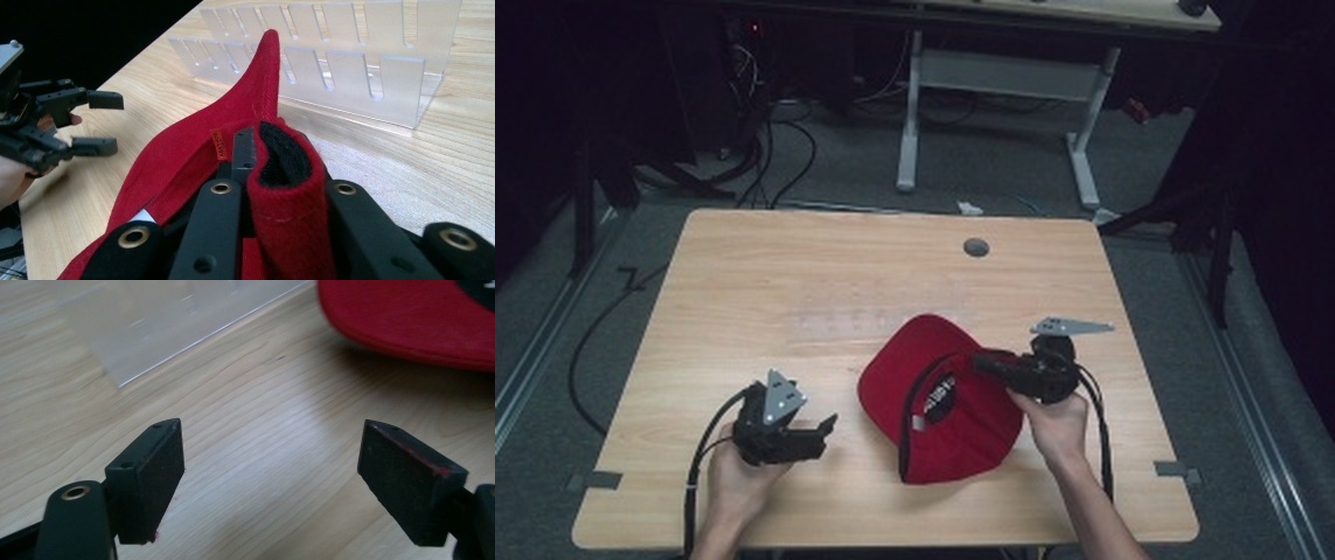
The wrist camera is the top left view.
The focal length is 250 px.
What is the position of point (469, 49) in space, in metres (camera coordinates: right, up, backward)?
(0.193, 0.078, -0.219)

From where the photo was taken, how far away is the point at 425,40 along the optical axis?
201 millimetres

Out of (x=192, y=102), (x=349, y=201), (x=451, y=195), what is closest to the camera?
(x=349, y=201)

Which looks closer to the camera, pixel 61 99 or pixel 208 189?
pixel 208 189

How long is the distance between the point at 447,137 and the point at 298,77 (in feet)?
0.40

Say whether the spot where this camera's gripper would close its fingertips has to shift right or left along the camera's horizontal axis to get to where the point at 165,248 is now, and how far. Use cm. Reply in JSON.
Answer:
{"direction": "left", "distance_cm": 2.8}

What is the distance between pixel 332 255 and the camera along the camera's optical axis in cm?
6.5

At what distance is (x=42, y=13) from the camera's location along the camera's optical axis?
69.6 centimetres

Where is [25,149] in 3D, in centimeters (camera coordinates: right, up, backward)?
(-20.7, -1.0, -23.5)

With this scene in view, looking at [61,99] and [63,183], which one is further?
[63,183]

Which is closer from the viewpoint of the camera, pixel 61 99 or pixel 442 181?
pixel 442 181

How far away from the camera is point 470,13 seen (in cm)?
24.2

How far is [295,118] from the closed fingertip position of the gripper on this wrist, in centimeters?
14.5

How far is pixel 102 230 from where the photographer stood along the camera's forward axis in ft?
0.86

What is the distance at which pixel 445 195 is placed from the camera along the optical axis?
16.1 centimetres

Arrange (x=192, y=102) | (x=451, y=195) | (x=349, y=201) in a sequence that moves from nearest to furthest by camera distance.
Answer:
(x=349, y=201)
(x=451, y=195)
(x=192, y=102)

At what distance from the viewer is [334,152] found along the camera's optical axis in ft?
0.69

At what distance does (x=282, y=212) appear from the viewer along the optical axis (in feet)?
0.20

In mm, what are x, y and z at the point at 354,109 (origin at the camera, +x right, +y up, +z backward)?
(92, 26, -217)

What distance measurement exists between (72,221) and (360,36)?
36.6 cm

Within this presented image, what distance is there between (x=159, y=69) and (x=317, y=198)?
434 millimetres

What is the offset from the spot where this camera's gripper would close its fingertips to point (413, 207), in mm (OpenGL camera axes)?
(100, -37, -52)

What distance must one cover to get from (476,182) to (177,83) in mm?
357

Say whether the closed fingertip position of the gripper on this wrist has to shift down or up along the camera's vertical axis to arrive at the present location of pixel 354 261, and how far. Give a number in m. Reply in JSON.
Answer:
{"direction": "down", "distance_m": 0.020}

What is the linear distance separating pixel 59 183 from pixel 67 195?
38mm

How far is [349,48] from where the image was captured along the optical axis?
24.9 cm
